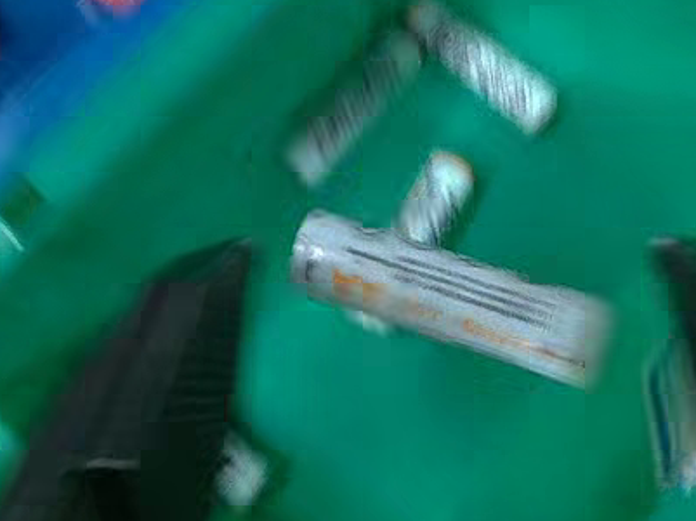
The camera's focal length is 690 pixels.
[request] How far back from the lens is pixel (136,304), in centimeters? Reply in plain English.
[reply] Seen from the camera, pixel (136,304) lies at a depth of 7.6 cm.
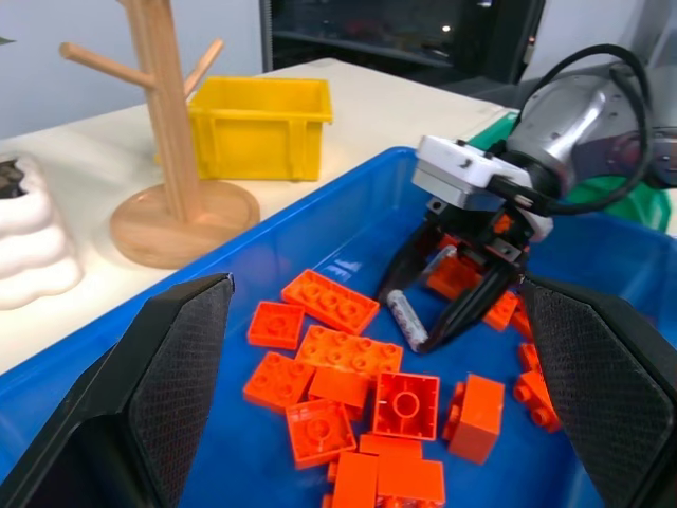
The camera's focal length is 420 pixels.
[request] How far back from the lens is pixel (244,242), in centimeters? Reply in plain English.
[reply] Seen from the camera, pixel (244,242) lies at a depth of 25.1 cm.
